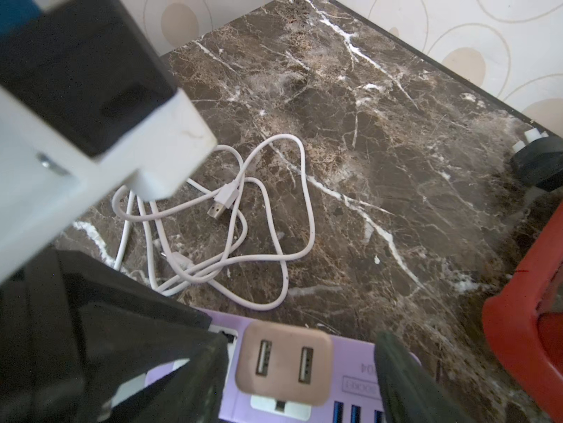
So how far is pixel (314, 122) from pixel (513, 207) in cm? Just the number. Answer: 19.9
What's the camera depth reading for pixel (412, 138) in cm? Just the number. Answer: 23.3
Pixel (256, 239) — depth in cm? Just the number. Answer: 20.7
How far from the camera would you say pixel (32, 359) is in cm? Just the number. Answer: 6.4
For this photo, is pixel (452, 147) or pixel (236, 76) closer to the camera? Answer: pixel (452, 147)
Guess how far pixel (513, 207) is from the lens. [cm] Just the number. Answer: 19.2
